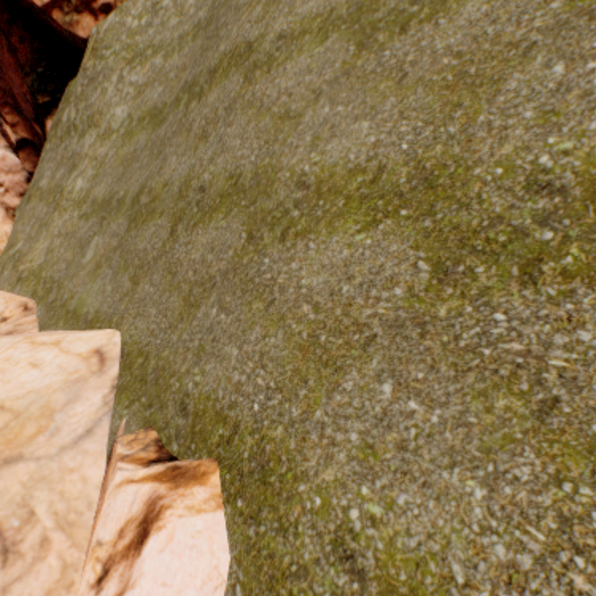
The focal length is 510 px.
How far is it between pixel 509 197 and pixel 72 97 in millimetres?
25330

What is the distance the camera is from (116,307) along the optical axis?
32.0ft

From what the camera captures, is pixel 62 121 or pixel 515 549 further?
pixel 62 121

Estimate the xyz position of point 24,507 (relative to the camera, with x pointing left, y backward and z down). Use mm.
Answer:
(3724, -6360, 2859)

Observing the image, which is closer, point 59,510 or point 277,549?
point 277,549

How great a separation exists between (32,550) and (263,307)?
4.25m

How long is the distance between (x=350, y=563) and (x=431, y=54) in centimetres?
539

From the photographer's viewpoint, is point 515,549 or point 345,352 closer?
point 515,549

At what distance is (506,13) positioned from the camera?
18.5ft

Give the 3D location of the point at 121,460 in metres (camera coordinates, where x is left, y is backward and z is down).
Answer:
(2.02, -5.49, 1.85)

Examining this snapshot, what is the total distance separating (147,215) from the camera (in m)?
10.9

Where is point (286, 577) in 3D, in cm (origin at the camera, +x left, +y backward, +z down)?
(10, -371, 209)

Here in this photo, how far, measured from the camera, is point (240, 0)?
12.5m

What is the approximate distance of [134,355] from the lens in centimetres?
792

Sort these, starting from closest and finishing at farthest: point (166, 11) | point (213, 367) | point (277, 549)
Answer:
point (277, 549)
point (213, 367)
point (166, 11)

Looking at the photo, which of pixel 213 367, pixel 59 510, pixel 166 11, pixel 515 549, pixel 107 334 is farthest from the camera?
pixel 166 11

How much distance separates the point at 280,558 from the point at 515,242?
9.81ft

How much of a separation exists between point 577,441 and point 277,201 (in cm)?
461

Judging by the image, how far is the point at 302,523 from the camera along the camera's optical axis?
389 centimetres

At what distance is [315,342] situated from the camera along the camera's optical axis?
489 cm

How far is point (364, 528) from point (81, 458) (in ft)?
16.3

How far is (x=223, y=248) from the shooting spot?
7196 millimetres

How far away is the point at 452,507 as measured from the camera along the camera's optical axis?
335 cm
